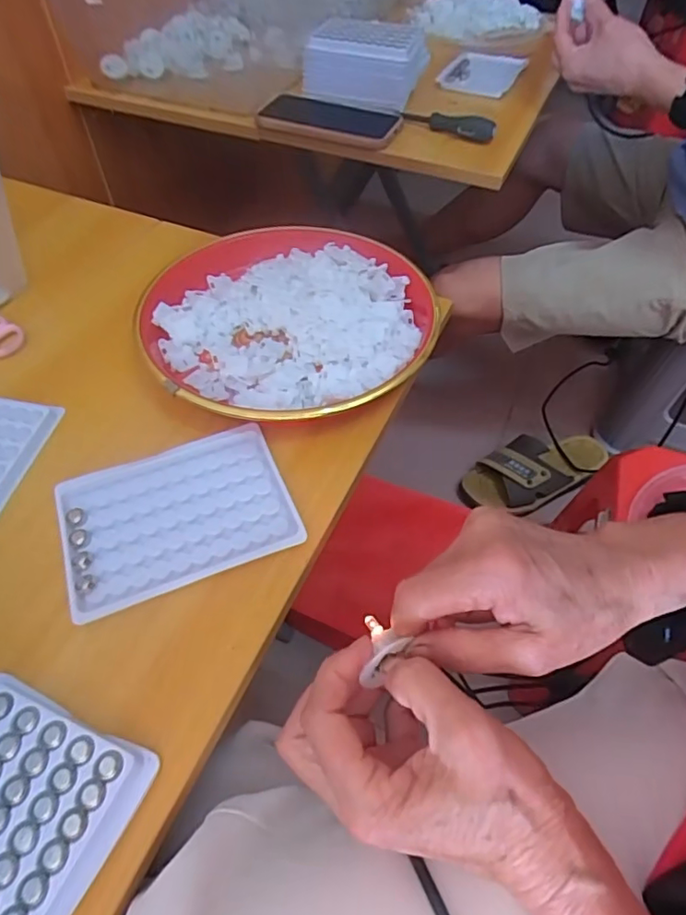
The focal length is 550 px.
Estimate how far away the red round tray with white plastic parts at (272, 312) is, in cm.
41.6
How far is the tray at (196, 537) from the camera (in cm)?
32.5
